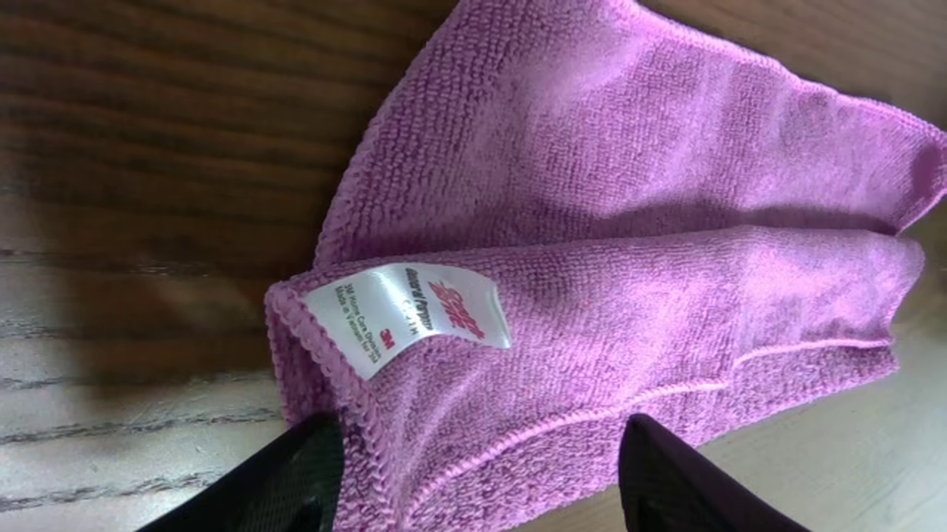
With respect to the white tag, the cloth seen at x=602, y=160 is positioned to the right in the frame.
Along the image's vertical axis, the white tag is displaced from the cloth seen at x=602, y=160 in this direction: down.
